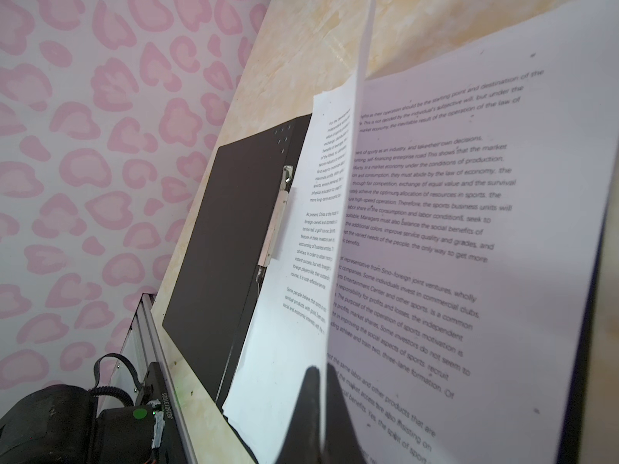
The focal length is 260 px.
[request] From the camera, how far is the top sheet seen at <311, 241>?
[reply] 0.228 meters.
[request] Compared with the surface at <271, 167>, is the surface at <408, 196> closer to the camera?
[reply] Yes.
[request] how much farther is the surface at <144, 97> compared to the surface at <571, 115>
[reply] 0.397 meters.
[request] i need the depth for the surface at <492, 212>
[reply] 0.132 meters.
